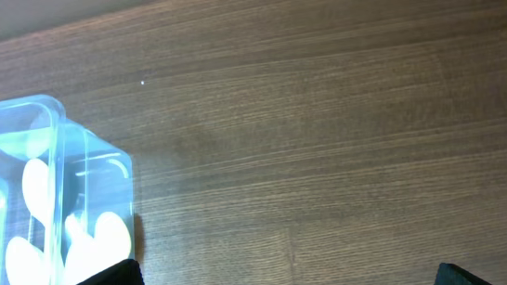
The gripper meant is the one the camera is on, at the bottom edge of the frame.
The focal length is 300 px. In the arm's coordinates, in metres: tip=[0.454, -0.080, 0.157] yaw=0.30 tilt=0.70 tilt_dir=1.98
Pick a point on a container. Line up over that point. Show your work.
Container: pixel (62, 172)
Going straight down, the gripper lands at: (306, 258)
Error right in the image ≈ -0.237 m
Error up in the image ≈ 0.079 m
Image right, in the arm's axes = (cos(yaw), sin(yaw)) = (cos(0.30), sin(0.30)) = (0.955, 0.296)
Image up, in the arm's axes = (-sin(yaw), cos(yaw)) = (-0.296, 0.955)
Move = error right · image right + error up · image up = -0.237 · (0.955, 0.296) + 0.079 · (-0.296, 0.955) = (-0.250, 0.005) m
Goal = tip + move = (0.454, -0.080) + (-0.250, 0.005) = (0.204, -0.075) m
Distance to move = √((-0.250)² + 0.005²) = 0.250 m
Lined up to begin with (within 0.02 m)? 0.250 ≥ 0.02, so no
